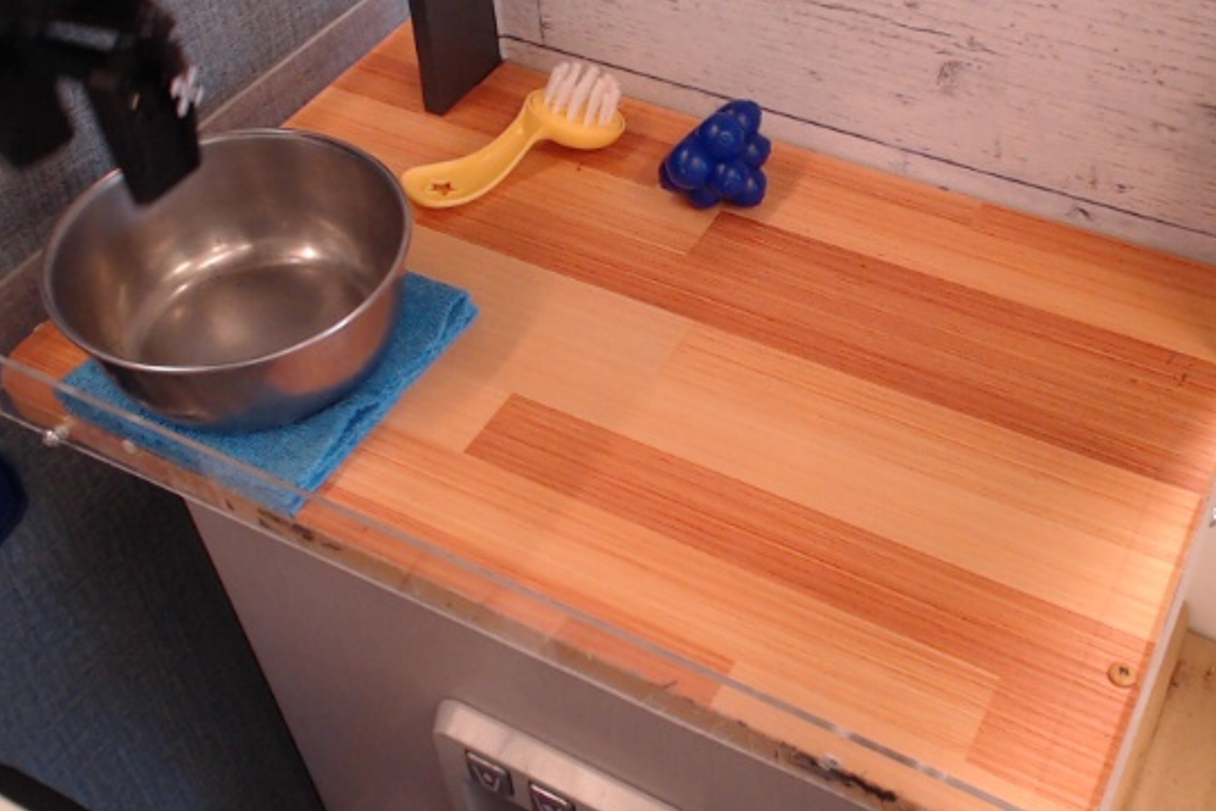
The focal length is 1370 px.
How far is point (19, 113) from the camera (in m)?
0.445
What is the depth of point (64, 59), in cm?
41.3
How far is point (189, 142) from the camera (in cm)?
43.6
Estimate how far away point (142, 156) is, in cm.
41.5
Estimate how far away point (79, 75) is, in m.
0.415
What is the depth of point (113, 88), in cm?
39.6
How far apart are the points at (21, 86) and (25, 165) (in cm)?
2.6
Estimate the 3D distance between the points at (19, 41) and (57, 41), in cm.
1.2
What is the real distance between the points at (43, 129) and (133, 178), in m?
0.059
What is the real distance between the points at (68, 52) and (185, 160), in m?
0.047
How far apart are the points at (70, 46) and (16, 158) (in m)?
0.054
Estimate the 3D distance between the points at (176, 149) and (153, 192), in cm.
1.8
